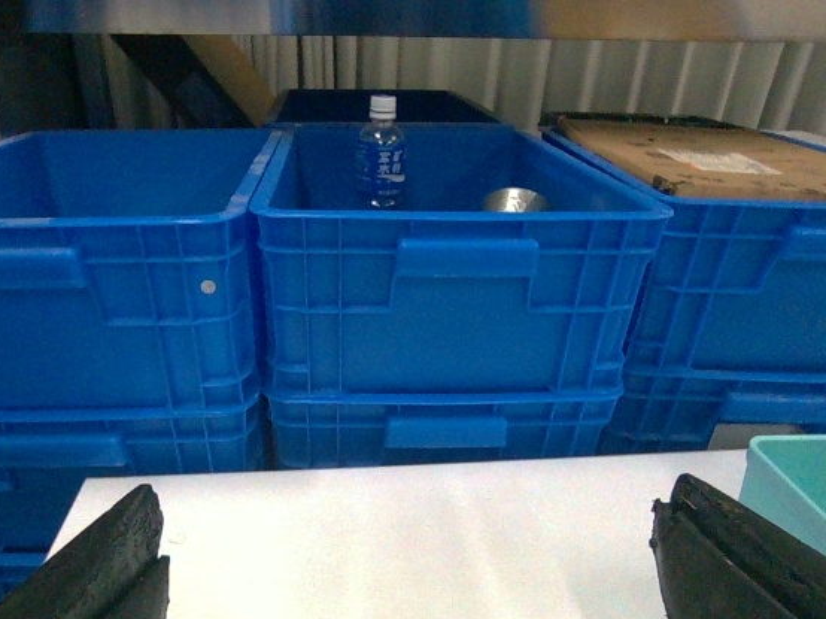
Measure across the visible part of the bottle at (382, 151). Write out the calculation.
Physical span ≈ 5.7 cm
Edges: (357, 151), (404, 151)
Span in the image = 404 - 357 = 47 px
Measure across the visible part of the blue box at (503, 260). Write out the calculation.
Physical span ≈ 29.5 cm
Edges: (264, 260), (649, 260)
Span in the image = 649 - 264 = 385 px
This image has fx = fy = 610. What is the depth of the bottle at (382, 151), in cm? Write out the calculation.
Distance from the camera = focal length · physical span / span in the image = 610 · 5.7 / 47 = 74.0 cm
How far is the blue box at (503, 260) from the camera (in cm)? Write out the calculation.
Distance from the camera = focal length · physical span / span in the image = 610 · 29.5 / 385 = 46.7 cm
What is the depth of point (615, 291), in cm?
47.4
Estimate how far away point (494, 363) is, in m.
0.502
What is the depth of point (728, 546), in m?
0.086
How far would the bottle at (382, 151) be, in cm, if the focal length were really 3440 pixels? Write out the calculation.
Distance from the camera = focal length · physical span / span in the image = 3440 · 5.7 / 47 = 417.2 cm
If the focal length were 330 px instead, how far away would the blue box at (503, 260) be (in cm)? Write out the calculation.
Distance from the camera = focal length · physical span / span in the image = 330 · 29.5 / 385 = 25.3 cm
